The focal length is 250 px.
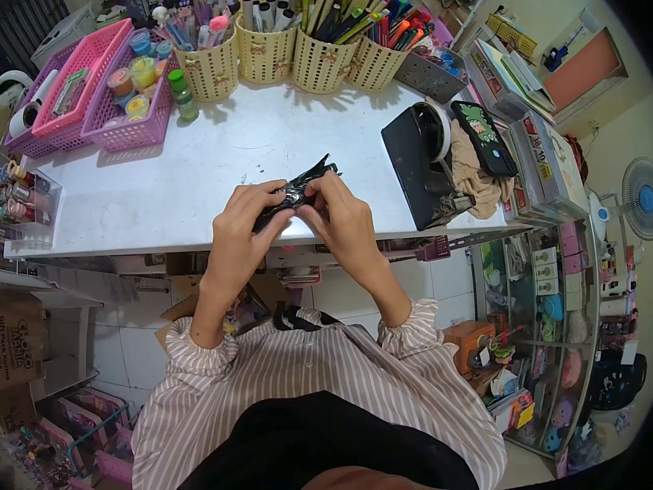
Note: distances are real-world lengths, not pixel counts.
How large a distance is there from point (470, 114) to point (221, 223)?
0.445 metres

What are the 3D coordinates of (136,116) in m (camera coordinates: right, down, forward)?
(-0.244, -0.170, 0.226)

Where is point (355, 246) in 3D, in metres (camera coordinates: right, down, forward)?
(0.030, 0.002, 0.261)

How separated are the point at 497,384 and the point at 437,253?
952 millimetres

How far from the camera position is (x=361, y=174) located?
32.5cm

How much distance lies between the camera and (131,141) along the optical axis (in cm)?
23.6

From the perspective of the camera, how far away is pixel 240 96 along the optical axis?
306 mm

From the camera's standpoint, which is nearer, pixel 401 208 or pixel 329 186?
pixel 329 186

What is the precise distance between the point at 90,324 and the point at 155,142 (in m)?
1.407

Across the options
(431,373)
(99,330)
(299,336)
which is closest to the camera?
(431,373)

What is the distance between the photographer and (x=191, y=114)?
0.903ft

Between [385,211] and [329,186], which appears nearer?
[329,186]

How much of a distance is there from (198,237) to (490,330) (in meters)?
1.783

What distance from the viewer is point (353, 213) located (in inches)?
9.86

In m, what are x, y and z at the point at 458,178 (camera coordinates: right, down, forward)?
(0.208, -0.100, 0.343)

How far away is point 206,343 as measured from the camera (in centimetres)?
27.1

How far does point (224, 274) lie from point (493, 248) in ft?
5.541

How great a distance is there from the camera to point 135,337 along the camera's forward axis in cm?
104.2

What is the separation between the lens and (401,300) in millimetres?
309

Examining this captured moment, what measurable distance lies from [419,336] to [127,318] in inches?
56.61

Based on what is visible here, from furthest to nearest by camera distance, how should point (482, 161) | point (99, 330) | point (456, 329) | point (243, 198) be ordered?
point (456, 329)
point (99, 330)
point (482, 161)
point (243, 198)

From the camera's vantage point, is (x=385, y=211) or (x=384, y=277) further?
(x=385, y=211)

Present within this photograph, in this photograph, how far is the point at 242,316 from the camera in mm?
1090
